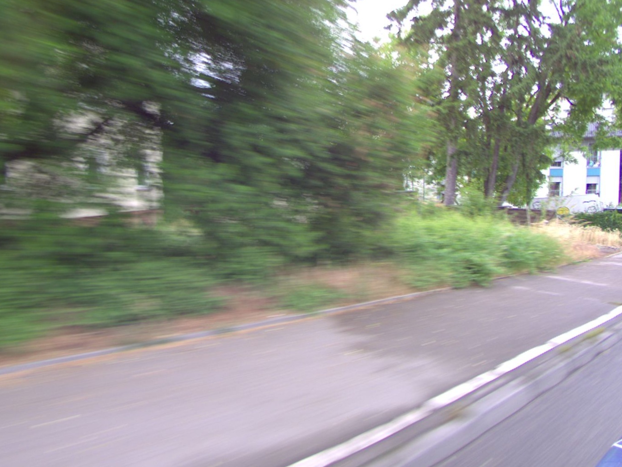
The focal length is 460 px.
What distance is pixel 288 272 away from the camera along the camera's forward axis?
6.94m

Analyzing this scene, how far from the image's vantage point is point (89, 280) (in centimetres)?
458

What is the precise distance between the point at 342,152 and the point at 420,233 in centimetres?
320

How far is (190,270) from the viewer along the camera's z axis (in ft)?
18.4

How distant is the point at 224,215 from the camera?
18.9 feet

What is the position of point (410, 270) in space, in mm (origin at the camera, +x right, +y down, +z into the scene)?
(1632, 577, 7883)

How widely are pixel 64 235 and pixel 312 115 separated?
3744 millimetres

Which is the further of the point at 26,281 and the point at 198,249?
the point at 198,249

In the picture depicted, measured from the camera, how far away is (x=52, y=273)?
4471 millimetres

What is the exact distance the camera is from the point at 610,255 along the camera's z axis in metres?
16.8

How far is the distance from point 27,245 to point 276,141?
3.19 m

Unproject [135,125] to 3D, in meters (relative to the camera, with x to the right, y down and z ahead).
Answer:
(-2.04, -1.21, 5.11)

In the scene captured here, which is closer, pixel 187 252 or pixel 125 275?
pixel 125 275

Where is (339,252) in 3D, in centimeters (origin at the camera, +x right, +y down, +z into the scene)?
(51, 32, 863)

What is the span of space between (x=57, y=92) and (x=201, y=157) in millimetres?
2231

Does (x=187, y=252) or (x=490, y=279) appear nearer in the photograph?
(x=187, y=252)

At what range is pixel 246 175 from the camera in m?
6.11

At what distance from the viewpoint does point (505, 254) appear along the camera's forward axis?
10537 mm

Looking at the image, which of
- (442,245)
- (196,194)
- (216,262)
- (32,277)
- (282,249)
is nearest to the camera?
(32,277)

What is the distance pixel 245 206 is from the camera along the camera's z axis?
5.76m

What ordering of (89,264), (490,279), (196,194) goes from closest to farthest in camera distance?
(89,264), (196,194), (490,279)

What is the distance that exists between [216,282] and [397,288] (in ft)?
9.76

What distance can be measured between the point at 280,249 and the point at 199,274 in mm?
1274
